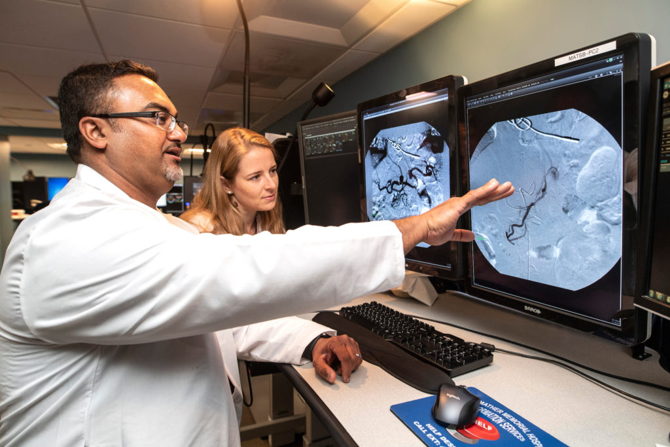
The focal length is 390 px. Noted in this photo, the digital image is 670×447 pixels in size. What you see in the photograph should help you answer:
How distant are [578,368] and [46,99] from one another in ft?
17.3

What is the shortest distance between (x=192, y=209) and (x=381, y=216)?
118 cm

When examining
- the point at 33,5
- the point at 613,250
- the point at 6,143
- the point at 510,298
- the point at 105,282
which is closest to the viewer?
the point at 105,282

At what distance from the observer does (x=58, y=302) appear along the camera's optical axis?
0.55 m

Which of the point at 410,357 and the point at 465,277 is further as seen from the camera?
the point at 465,277

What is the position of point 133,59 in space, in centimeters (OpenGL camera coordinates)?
(-159, 129, -312)

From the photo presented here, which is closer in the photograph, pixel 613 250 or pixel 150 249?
pixel 150 249

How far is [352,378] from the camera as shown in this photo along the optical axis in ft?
2.49

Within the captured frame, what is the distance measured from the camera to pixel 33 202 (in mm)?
5793

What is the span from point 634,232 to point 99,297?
829 millimetres

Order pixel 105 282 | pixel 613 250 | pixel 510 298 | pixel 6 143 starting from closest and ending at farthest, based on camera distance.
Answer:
pixel 105 282
pixel 613 250
pixel 510 298
pixel 6 143

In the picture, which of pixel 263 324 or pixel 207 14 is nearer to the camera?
pixel 263 324

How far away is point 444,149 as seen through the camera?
101cm

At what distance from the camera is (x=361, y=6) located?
2.24 m

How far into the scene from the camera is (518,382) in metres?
0.73

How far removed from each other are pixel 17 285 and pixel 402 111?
94 centimetres

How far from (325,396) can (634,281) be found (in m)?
0.55

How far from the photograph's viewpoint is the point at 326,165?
1502 millimetres

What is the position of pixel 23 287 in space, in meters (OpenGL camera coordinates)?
(-0.45, -0.09, -0.57)

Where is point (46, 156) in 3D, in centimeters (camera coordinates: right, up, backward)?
(-635, 147, -868)

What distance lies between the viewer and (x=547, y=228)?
2.58 feet

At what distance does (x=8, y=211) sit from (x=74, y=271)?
22.6 feet

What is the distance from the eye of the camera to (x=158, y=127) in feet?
2.87
